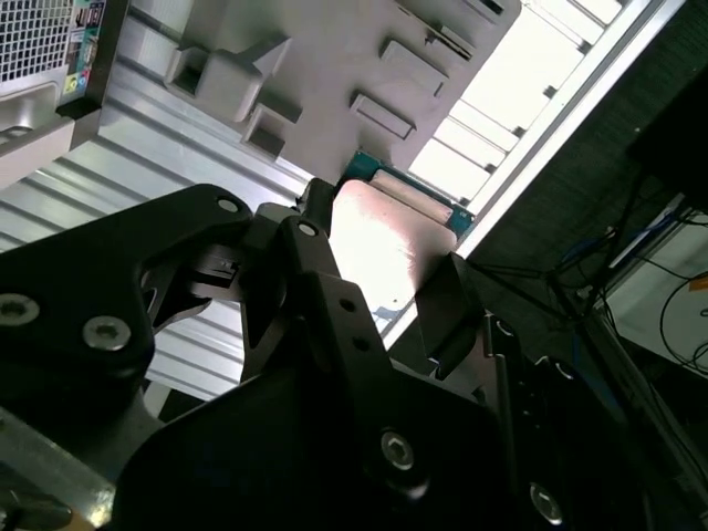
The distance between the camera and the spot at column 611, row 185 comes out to 128.2 centimetres.
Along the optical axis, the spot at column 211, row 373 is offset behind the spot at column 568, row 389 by 46.4 centimetres.
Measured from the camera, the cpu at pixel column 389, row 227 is 14.2 centimetres away.
